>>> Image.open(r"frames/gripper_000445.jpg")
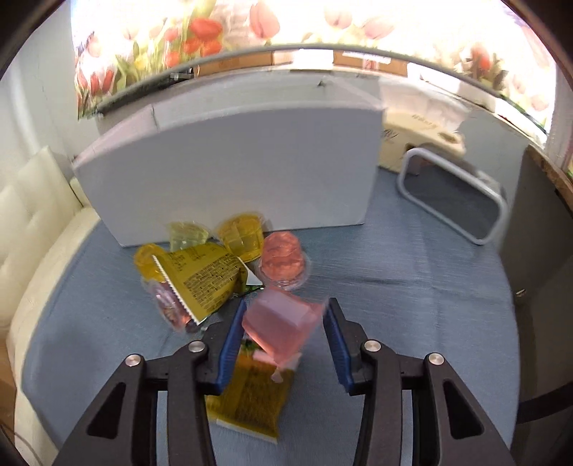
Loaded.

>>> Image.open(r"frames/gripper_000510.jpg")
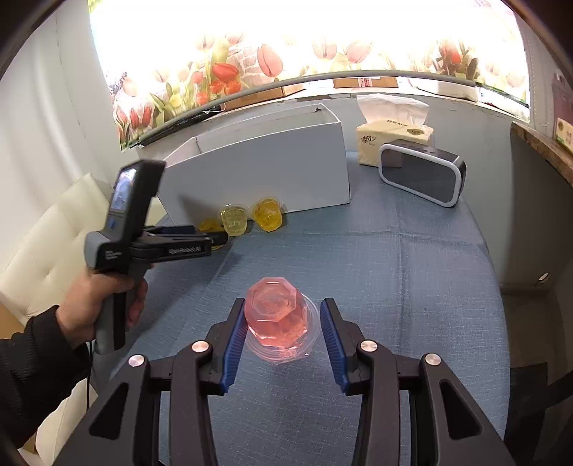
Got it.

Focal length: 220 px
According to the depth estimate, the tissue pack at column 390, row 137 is 30.5 cm from the camera.
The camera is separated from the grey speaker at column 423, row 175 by 25.3 cm.
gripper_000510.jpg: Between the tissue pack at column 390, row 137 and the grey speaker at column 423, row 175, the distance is 9.8 cm.
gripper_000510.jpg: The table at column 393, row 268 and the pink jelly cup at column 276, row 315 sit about 15.8 cm from each other.
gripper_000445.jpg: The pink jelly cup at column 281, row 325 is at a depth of 9.6 cm.
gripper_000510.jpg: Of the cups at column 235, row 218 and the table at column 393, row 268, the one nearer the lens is the table.
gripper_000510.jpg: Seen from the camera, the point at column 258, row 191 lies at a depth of 29.3 cm.
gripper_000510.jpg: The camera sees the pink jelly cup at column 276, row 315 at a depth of 9.6 cm.
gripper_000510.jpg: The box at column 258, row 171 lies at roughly 27.2 cm from the camera.
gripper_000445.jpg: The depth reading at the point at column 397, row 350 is 13.1 cm.
